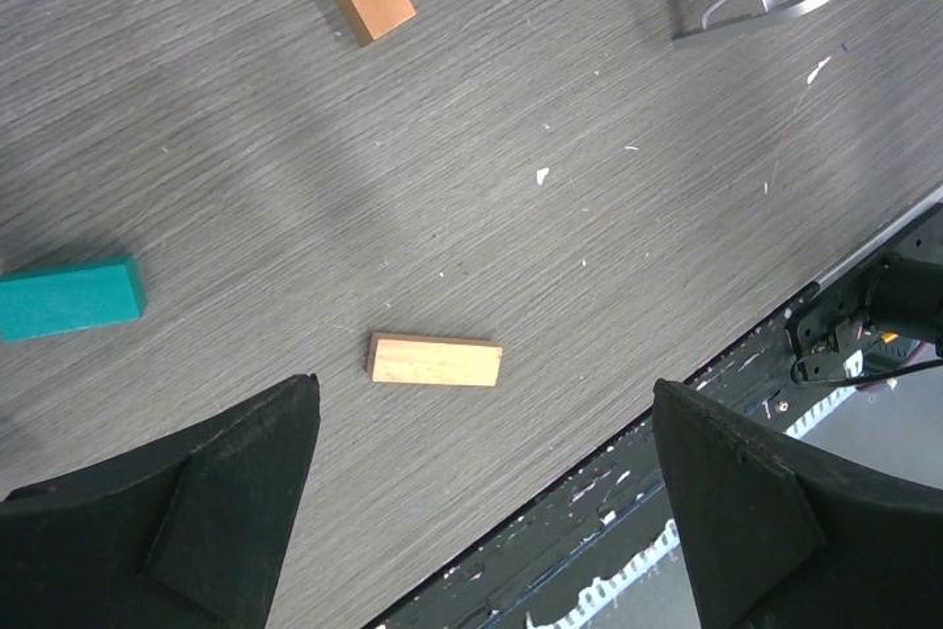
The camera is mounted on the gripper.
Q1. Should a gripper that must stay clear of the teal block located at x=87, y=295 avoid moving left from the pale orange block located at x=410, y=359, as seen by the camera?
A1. yes

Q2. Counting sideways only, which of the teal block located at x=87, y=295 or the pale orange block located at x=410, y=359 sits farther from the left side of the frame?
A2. the pale orange block

